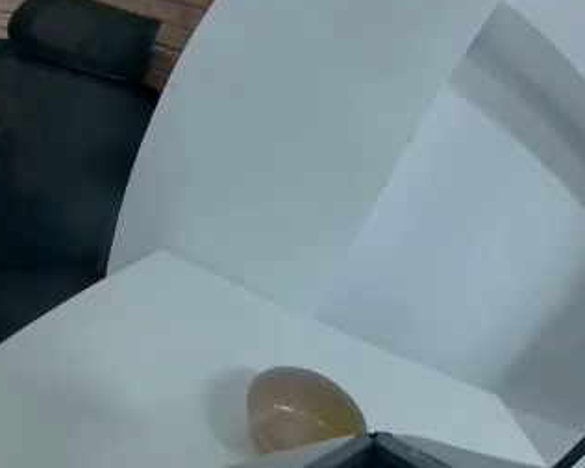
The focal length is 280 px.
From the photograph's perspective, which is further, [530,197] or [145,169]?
[530,197]

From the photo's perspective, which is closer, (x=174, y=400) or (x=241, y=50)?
(x=174, y=400)

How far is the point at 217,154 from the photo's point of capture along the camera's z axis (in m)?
0.46

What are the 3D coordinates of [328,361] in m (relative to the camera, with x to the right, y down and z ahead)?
(0.047, 0.182, 0.371)

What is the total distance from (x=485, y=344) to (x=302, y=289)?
1.897 feet

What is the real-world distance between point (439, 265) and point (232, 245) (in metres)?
0.47

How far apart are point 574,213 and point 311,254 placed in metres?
0.71

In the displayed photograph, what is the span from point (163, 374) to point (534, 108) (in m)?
0.86

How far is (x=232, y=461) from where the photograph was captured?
0.18 meters

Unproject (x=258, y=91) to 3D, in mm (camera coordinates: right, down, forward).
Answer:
(-58, -221, 438)

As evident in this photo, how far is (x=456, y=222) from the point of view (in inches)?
22.93

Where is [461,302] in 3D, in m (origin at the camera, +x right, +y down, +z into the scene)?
(0.428, 0.163, 0.607)

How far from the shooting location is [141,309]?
317 millimetres

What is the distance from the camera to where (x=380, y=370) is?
1.305ft

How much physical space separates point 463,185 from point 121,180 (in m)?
0.72

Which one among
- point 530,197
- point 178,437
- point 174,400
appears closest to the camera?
point 178,437

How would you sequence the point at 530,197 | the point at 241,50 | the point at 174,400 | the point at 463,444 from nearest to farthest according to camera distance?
the point at 174,400, the point at 463,444, the point at 241,50, the point at 530,197

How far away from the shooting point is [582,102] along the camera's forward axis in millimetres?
404

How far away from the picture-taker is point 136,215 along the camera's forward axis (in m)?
0.49

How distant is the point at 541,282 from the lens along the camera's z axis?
1.836 feet

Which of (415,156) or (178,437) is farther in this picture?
(415,156)

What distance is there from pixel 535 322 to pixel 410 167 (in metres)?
0.59

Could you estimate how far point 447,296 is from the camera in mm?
611
